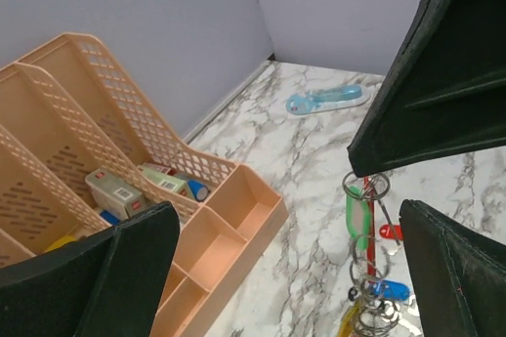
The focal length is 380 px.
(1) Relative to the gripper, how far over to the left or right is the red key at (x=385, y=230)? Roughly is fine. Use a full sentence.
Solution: The lateral move that lines the hand up with the red key at (x=385, y=230) is 115 millimeters right.
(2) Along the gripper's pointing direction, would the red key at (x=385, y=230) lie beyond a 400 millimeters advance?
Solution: No
